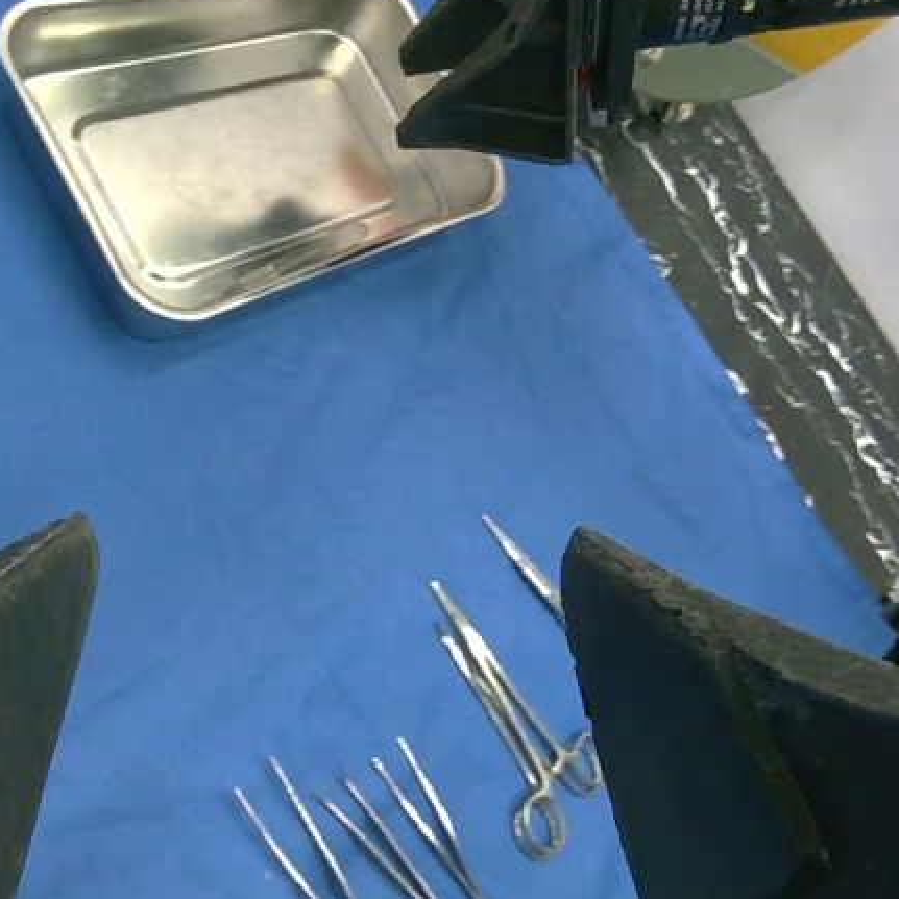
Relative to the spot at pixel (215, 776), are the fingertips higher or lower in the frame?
The fingertips are higher in the frame.
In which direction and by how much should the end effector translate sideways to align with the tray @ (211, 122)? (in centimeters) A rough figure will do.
6 cm left, more or less.
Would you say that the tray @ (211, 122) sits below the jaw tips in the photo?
No.
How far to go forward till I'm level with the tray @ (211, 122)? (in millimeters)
It's 323 mm.
